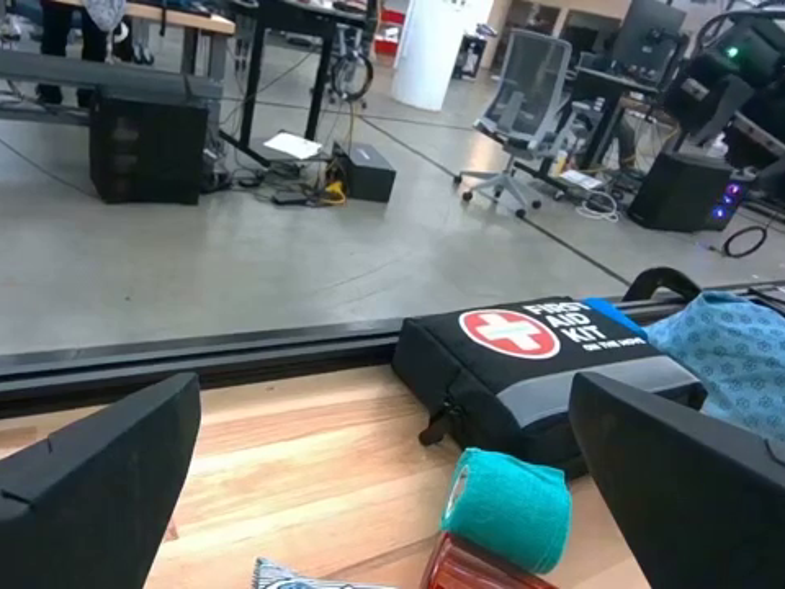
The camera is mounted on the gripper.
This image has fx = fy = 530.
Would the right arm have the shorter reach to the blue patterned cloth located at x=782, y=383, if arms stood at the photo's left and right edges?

yes

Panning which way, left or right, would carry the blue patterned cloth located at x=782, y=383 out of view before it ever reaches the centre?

left

